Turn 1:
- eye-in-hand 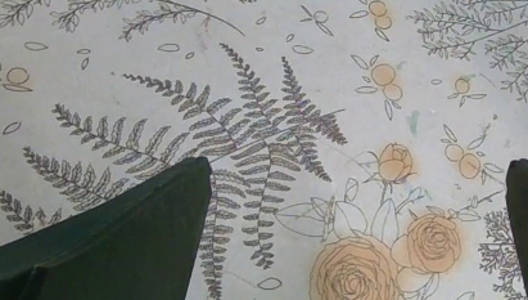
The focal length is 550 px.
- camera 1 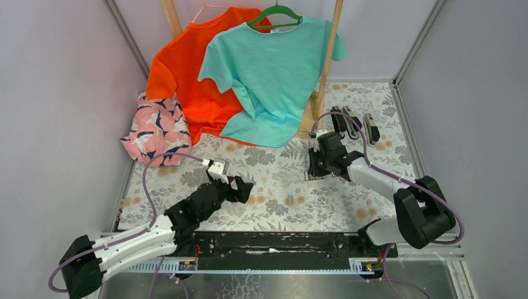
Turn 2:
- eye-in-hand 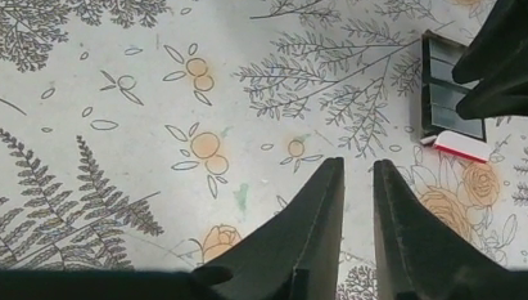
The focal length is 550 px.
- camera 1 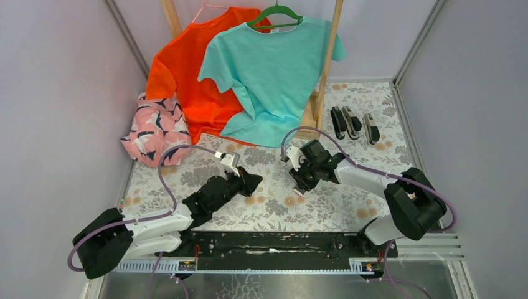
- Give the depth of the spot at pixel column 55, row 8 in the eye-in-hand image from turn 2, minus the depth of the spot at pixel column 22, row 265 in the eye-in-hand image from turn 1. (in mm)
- 155 mm
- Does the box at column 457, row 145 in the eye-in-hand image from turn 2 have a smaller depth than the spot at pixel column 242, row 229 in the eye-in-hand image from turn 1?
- no
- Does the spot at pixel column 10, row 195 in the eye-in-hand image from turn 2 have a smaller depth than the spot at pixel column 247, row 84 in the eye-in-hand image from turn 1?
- yes
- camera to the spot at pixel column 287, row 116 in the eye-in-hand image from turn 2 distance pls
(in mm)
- roughly 267 mm
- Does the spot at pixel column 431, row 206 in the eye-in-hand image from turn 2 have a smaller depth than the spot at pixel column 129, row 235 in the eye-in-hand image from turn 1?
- no
